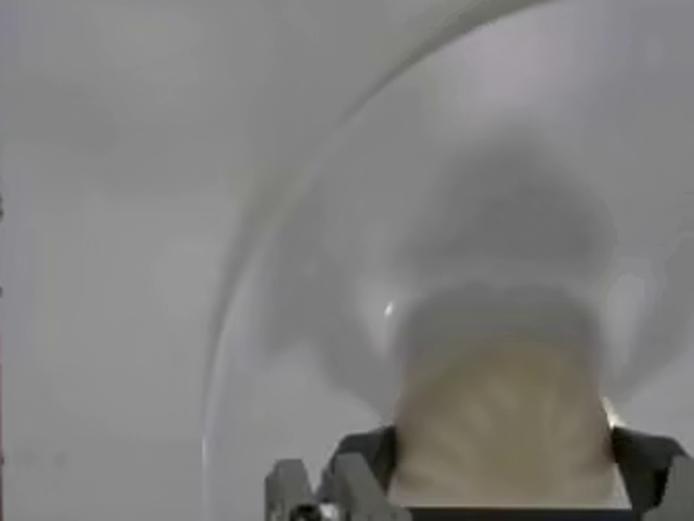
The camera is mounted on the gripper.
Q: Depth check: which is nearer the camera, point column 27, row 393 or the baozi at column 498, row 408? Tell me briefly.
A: It's the baozi at column 498, row 408.
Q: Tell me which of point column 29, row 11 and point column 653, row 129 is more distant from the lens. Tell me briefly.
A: Point column 29, row 11 is more distant.
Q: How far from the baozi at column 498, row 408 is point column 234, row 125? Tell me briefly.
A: ~13.7 cm
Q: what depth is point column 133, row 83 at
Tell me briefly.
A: 26.2 cm.
